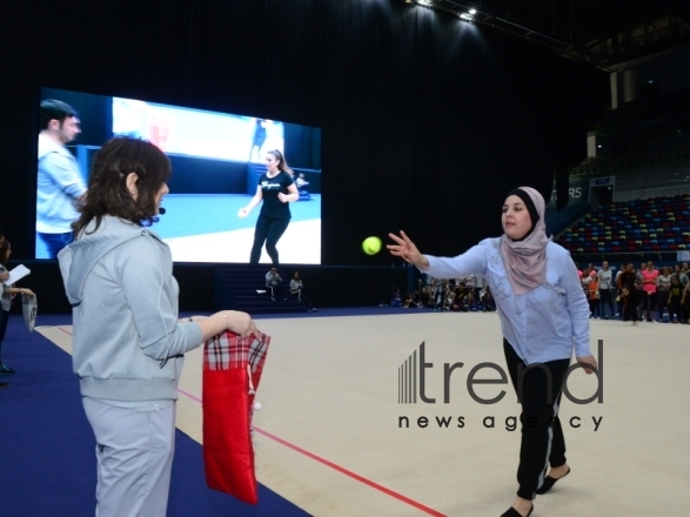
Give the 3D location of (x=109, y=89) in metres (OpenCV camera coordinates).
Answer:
(-6.22, -4.46, 15.17)

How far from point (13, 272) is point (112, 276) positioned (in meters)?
4.93

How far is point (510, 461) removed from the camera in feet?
11.4

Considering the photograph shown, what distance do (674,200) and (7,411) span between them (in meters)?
26.6

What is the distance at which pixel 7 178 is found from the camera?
13.7 m

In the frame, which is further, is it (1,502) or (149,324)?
(1,502)

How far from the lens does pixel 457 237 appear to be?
21.8 m

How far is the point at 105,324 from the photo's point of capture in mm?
1463

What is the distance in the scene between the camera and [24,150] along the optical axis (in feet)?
46.1

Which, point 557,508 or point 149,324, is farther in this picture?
point 557,508

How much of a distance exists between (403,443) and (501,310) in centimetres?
137

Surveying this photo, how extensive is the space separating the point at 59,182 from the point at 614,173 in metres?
25.4

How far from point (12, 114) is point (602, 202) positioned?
2608 centimetres

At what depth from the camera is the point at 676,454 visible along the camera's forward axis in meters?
3.60

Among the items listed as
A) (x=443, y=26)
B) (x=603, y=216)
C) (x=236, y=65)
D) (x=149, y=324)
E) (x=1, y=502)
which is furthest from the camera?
(x=603, y=216)

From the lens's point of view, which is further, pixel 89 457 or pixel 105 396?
pixel 89 457

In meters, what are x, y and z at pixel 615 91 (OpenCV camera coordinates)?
(13.66, -8.47, 29.21)

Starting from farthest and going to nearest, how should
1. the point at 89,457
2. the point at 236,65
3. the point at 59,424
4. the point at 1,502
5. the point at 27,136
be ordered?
the point at 236,65, the point at 27,136, the point at 59,424, the point at 89,457, the point at 1,502

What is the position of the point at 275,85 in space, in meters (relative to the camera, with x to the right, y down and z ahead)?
(-2.14, -5.35, 17.73)

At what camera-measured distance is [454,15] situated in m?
21.5

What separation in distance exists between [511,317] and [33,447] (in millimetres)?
2997

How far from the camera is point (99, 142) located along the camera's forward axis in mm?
13728

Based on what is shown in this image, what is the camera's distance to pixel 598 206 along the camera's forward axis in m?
29.0
